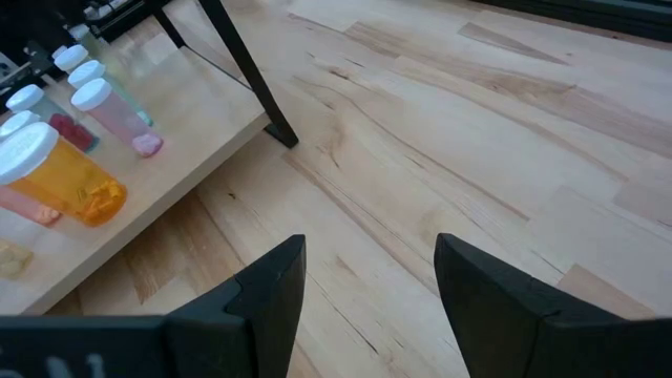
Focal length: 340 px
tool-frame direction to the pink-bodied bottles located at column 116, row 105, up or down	up
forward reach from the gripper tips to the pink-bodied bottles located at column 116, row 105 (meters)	0.158
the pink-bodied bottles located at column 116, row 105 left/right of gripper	left
